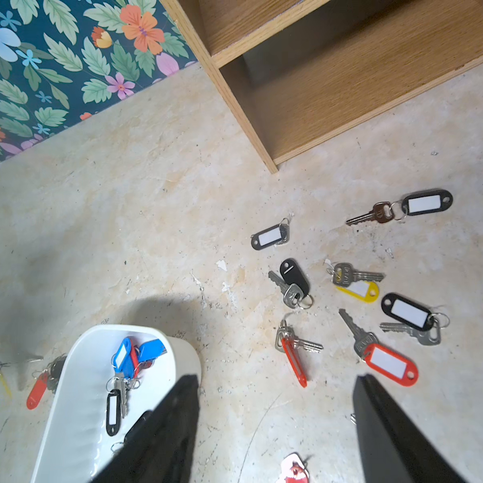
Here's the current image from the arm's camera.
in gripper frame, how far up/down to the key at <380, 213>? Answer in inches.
1.1 in down
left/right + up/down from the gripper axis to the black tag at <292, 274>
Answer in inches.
1.1 in right and 3.7 in down
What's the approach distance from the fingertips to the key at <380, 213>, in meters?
0.224 m
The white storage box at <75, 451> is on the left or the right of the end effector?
Left
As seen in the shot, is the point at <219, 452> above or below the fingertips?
Below
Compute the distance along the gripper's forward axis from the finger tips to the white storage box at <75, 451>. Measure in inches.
4.4 in
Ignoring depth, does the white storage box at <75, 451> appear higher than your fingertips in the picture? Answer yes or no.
No
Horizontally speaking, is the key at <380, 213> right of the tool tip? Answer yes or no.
Yes
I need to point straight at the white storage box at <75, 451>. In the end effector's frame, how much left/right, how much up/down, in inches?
8.9 in left and 10.3 in down
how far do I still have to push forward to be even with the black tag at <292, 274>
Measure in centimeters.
20.6 cm
